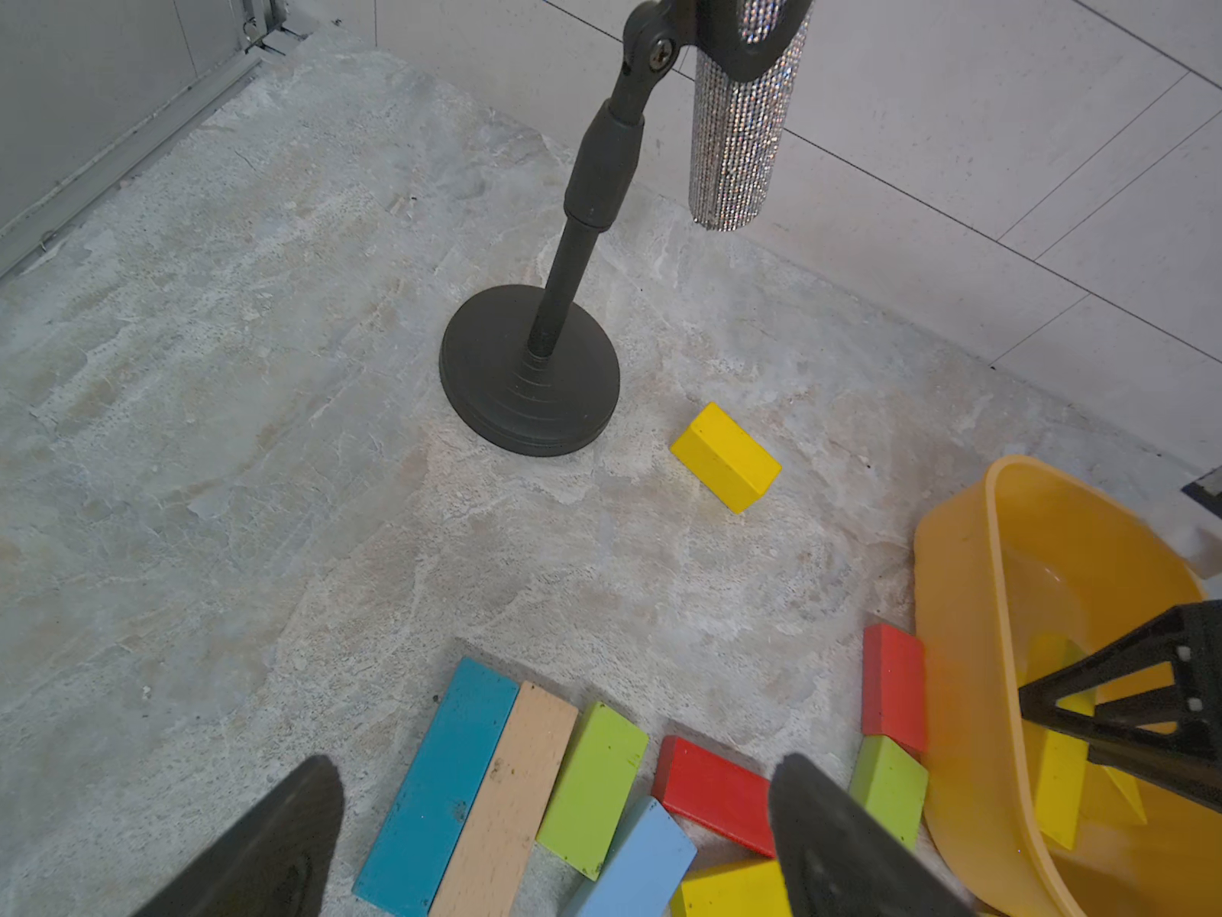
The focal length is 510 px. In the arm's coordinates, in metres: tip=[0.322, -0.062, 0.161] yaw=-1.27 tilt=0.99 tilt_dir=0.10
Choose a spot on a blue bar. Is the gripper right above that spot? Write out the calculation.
Blue bar: pixel (413, 848)
Where the gripper would land: (464, 771)
Offset right in the image ≈ -0.017 m
Offset up in the image ≈ -0.024 m
Image right, in the arm's axes = (cos(yaw), sin(yaw)) = (cos(-1.27), sin(-1.27)) = (0.296, -0.955)
Image up, in the arm's axes = (-sin(yaw), cos(yaw)) = (0.955, 0.296)
Move = offset right · image right + offset up · image up = -0.017 · (0.296, -0.955) + (-0.024) · (0.955, 0.296) = (-0.028, 0.009) m
New position = tip + move = (0.322, -0.062) + (-0.028, 0.009) = (0.294, -0.053) m
Distance to move = √((-0.028)² + 0.009²) = 0.029 m
Lined up (within 0.02 m)? 0.029 ≥ 0.02, so no
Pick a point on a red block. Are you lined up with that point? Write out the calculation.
Red block: pixel (709, 791)
Where the gripper would land: (464, 771)
Offset right in the image ≈ 0.110 m
Offset up in the image ≈ -0.008 m
Image right, in the arm's axes = (cos(yaw), sin(yaw)) = (cos(-1.27), sin(-1.27)) = (0.296, -0.955)
Image up, in the arm's axes = (-sin(yaw), cos(yaw)) = (0.955, 0.296)
Move = offset right · image right + offset up · image up = 0.110 · (0.296, -0.955) + (-0.008) · (0.955, 0.296) = (0.025, -0.107) m
New position = tip + move = (0.322, -0.062) + (0.025, -0.107) = (0.347, -0.169) m
Distance to move = √(0.025² + (-0.107)²) = 0.110 m
Lined up (within 0.02 m)? 0.110 ≥ 0.02, so no
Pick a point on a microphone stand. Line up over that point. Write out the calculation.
Microphone stand: pixel (530, 364)
Where the gripper would land: (464, 771)
Offset right in the image ≈ 0.020 m
Offset up in the image ≈ 0.191 m
Image right, in the arm's axes = (cos(yaw), sin(yaw)) = (cos(-1.27), sin(-1.27)) = (0.296, -0.955)
Image up, in the arm's axes = (-sin(yaw), cos(yaw)) = (0.955, 0.296)
Move = offset right · image right + offset up · image up = 0.020 · (0.296, -0.955) + 0.191 · (0.955, 0.296) = (0.188, 0.037) m
New position = tip + move = (0.322, -0.062) + (0.188, 0.037) = (0.510, -0.025) m
Distance to move = √(0.188² + 0.037²) = 0.192 m
Lined up before the move (within 0.02 m)? 0.192 ≥ 0.02, so no
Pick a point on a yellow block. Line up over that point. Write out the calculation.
Yellow block: pixel (724, 456)
Where the gripper would land: (464, 771)
Offset right in the image ≈ 0.134 m
Offset up in the image ≈ 0.149 m
Image right, in the arm's axes = (cos(yaw), sin(yaw)) = (cos(-1.27), sin(-1.27)) = (0.296, -0.955)
Image up, in the arm's axes = (-sin(yaw), cos(yaw)) = (0.955, 0.296)
Move = offset right · image right + offset up · image up = 0.134 · (0.296, -0.955) + 0.149 · (0.955, 0.296) = (0.182, -0.084) m
New position = tip + move = (0.322, -0.062) + (0.182, -0.084) = (0.504, -0.146) m
Distance to move = √(0.182² + (-0.084)²) = 0.200 m
Lined up before the move (within 0.02 m)? 0.200 ≥ 0.02, so no
